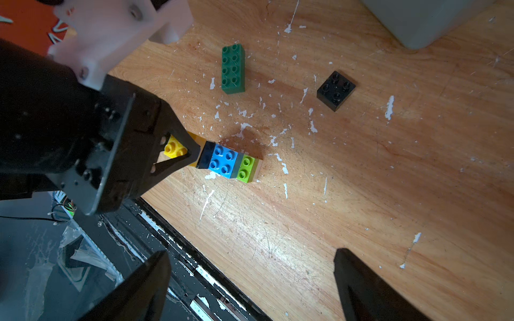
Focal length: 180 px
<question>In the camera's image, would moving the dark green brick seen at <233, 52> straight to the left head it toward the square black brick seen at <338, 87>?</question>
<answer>no</answer>
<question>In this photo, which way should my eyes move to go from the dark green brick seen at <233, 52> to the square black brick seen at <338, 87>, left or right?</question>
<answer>right</answer>
